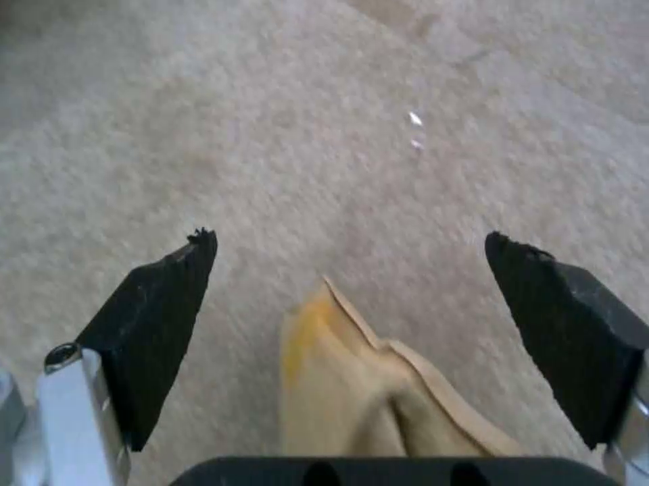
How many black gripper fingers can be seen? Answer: Two
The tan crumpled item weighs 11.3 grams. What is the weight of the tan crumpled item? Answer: The tan crumpled item weighs 11.3 grams.
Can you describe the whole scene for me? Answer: A gripper with two black fingers is held open above a mottled beige, carpet-like surface. Between the fingers, near the bottom, is a crumpled tan item with a yellow-orange patch. A couple of small bright white specks show on the surface further away.
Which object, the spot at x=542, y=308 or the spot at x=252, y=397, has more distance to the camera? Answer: spot at x=252, y=397
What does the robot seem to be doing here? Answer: Possibly picking something up off the floor
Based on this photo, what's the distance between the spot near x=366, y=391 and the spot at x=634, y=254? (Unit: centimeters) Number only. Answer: 18.4
